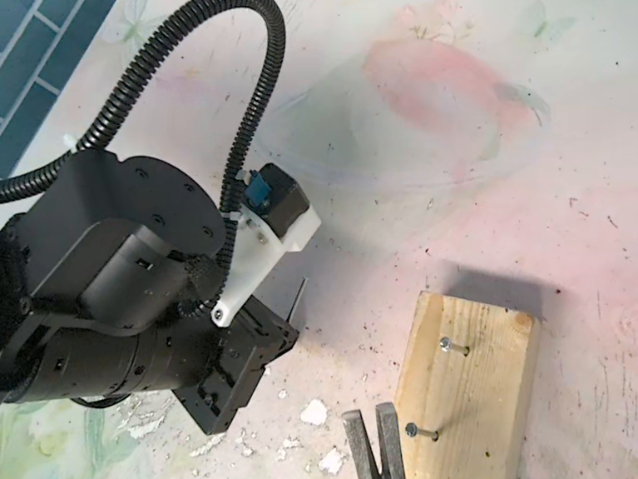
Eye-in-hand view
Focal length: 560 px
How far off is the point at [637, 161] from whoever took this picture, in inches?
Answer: 14.9
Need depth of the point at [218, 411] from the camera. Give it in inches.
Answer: 13.8
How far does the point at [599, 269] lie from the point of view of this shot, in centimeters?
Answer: 37.3
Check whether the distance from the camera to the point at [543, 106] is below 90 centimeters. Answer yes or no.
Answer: yes
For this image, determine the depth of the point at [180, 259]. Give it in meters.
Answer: 0.252
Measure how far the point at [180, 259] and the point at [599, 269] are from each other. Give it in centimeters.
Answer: 28.2
